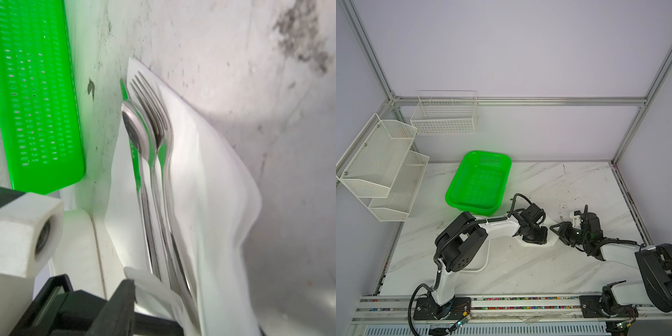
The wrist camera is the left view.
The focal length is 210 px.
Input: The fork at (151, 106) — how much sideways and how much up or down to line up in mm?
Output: 13 millimeters to the left, 57 millimeters up
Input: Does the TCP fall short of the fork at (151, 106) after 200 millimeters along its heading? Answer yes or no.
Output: No
